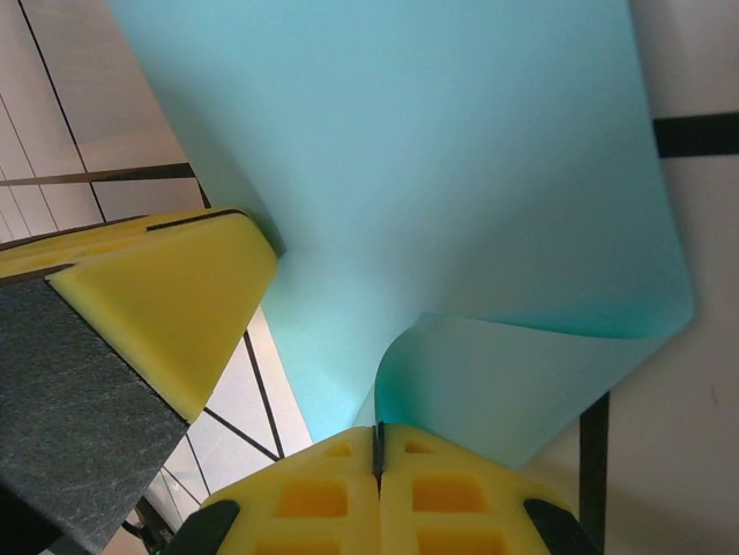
> Estimate the camera's range to the spot at (x=468, y=302). A rough figure will do.
Approximately 74 mm.
> The paper at pixel (x=508, y=383) and the spot at (x=155, y=190): which one is nearer to the camera?
The paper at pixel (x=508, y=383).
> the depth at the spot at (x=381, y=73)? A rough figure will do.
Approximately 68 mm.
> Tell me the distance from the viewpoint to the spot at (x=385, y=372). A rough figure will do.
Approximately 95 mm.
> Tell me the distance from the camera to the spot at (x=311, y=335). A rough figure will do.
Approximately 112 mm.
